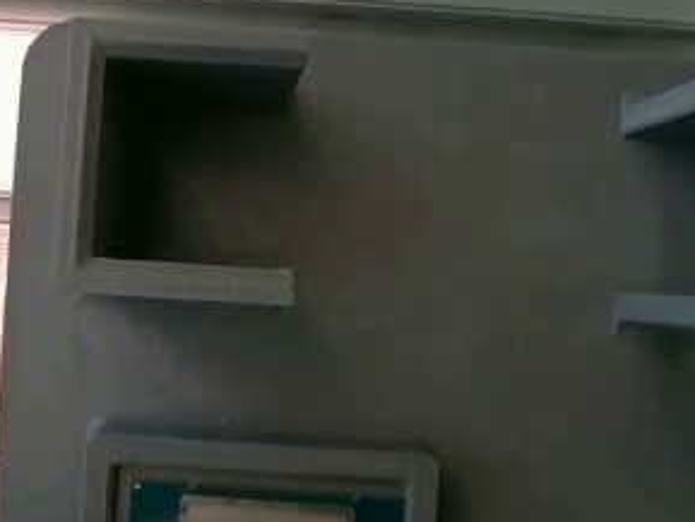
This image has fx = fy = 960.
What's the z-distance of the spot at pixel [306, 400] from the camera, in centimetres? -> 17.0 centimetres
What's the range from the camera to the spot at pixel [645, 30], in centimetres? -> 18.7 centimetres
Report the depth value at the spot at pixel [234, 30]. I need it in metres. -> 0.176 metres
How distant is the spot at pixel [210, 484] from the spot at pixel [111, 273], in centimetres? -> 4.7 centimetres
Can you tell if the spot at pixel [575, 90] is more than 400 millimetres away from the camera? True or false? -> False
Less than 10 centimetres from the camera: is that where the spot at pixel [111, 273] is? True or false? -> False
